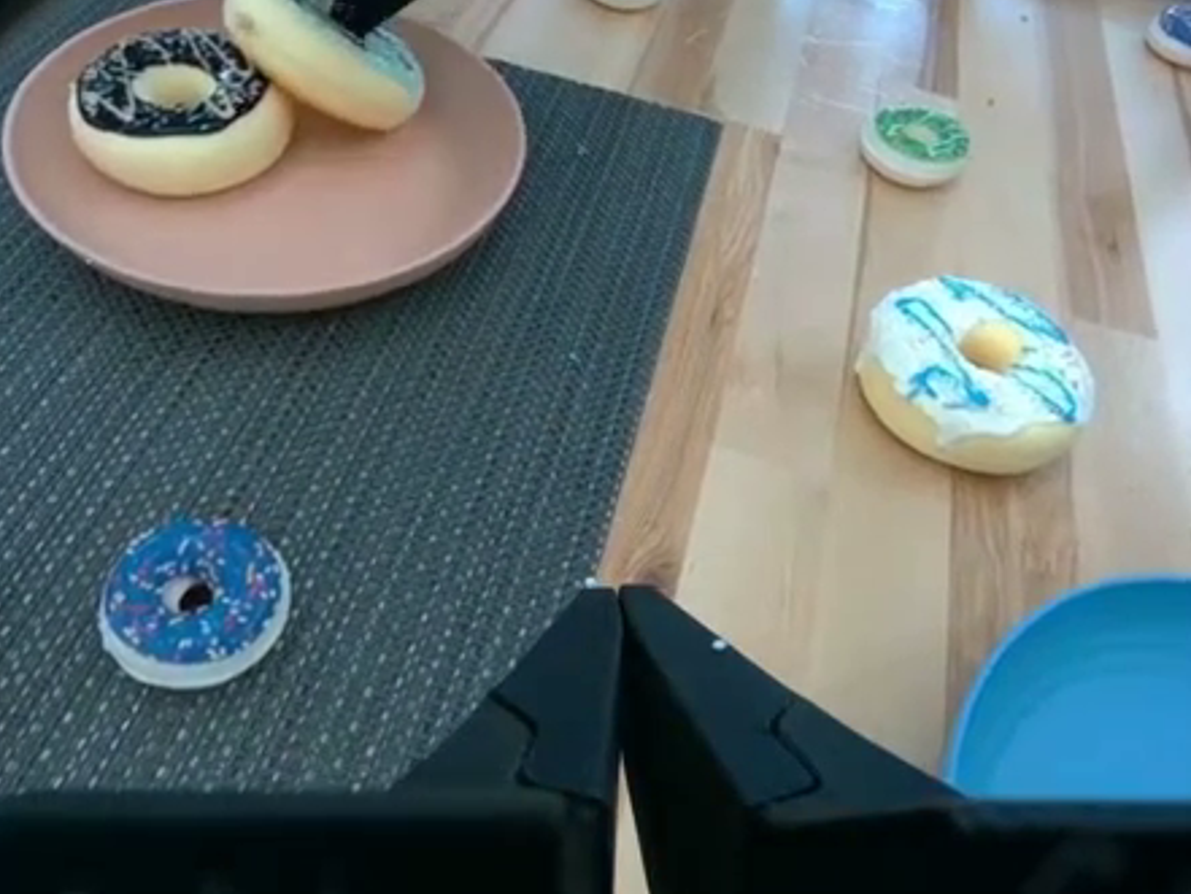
Is the measured width of the small purple sprinkled donut located at (198, 587) below 3.6 cm?
nope
With respect to the image's vertical axis, is the small purple sprinkled donut located at (198, 587) displaced down or up from the pink plate located at (371, 203)?
down
